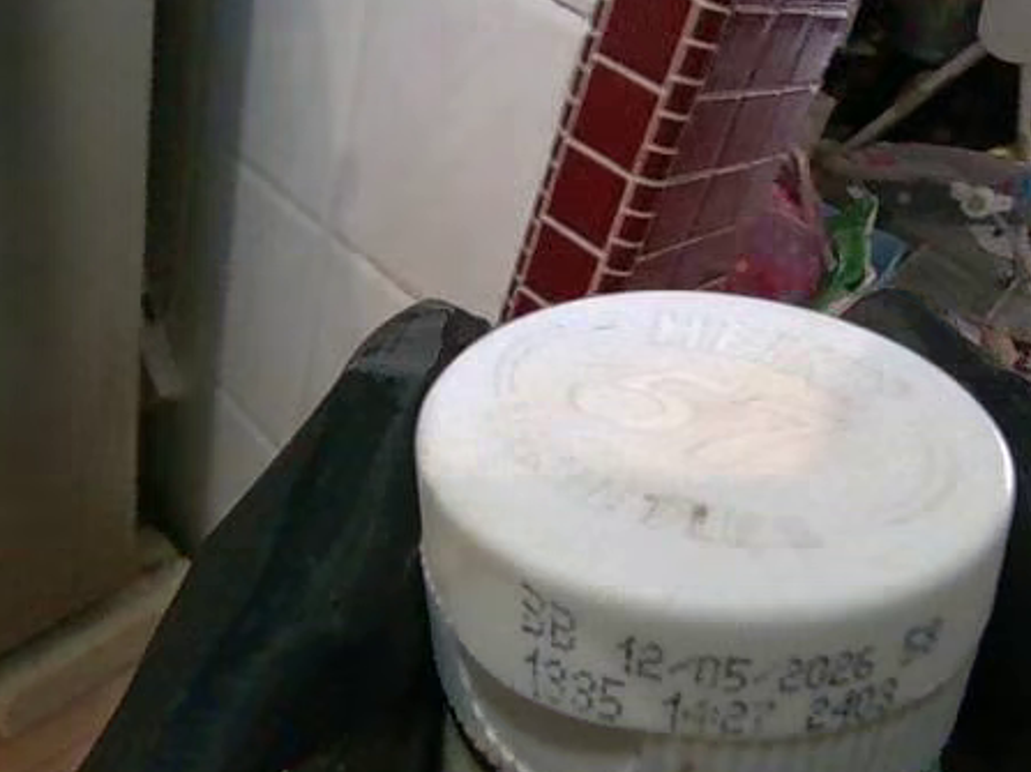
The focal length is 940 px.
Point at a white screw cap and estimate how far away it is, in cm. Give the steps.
Location: (713, 498)
Opposite edges: (423, 568), (999, 568)
Size in pixels = 999 - 423 = 576 px
Real size ≈ 3.6 cm
Depth = focal length × real size / size in pixels = 940 × 3.6 / 576 = 5.9 cm
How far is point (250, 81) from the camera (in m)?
0.678
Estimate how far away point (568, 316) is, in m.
0.077
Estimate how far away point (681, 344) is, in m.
0.073
